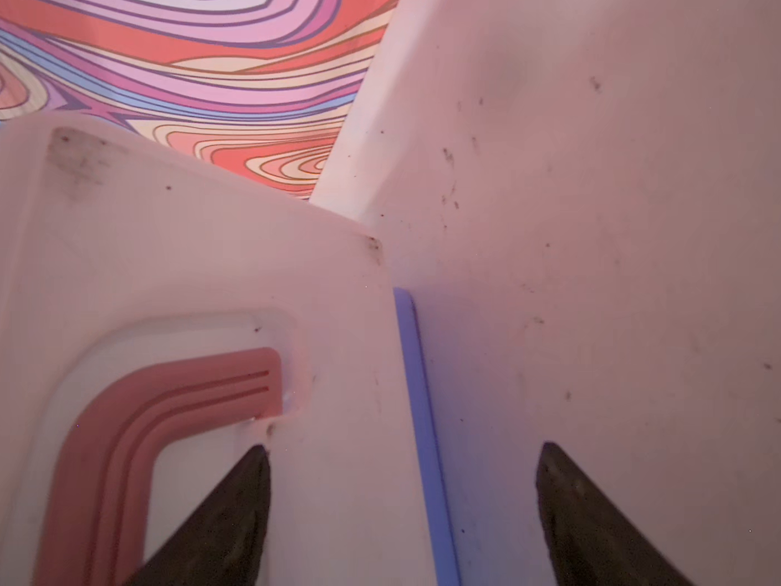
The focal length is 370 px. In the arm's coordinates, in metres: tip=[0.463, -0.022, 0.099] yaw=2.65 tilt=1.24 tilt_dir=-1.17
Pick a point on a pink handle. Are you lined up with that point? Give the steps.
Pink handle: pixel (116, 439)
Spot straight below the gripper: (611, 425)
Gap right in the picture: about -0.032 m
Gap up in the picture: about 0.005 m (measured in the arm's xy plane; from this camera angle, the point appears below the landing spot)
Picture right, in the arm's axes = (cos(yaw), sin(yaw)) = (cos(2.65), sin(2.65)) = (-0.882, 0.472)
Picture up, in the arm's axes = (-sin(yaw), cos(yaw)) = (-0.472, -0.882)
Move = gap right * picture right + gap up * picture up = -0.032 * (-0.882, 0.472) + 0.005 * (-0.472, -0.882) = (0.026, -0.020) m
New position = tip + move = (0.463, -0.022) + (0.026, -0.020) = (0.489, -0.042) m
Length of the move = sqrt(0.026^2 + (-0.020)^2) = 0.033 m
Lined up (within 0.02 m)? 0.033 >= 0.02, so no
